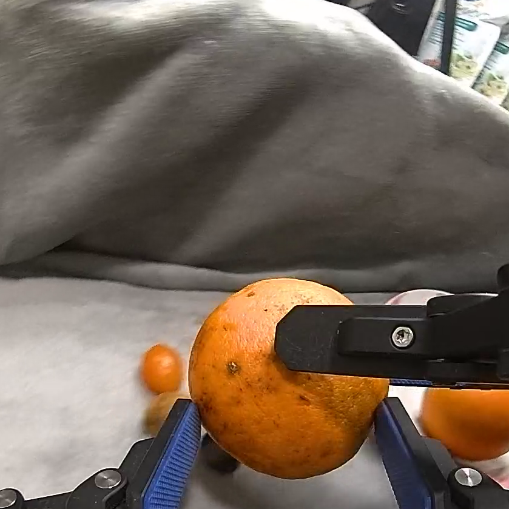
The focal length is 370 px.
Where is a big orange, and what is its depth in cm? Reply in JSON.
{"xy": [287, 424], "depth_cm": 10.9}
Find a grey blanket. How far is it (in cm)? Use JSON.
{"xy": [182, 125], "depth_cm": 18.2}
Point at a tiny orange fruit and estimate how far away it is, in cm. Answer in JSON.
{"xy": [162, 369], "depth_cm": 19.2}
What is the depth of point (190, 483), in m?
0.168
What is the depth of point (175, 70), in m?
0.160
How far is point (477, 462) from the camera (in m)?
0.210
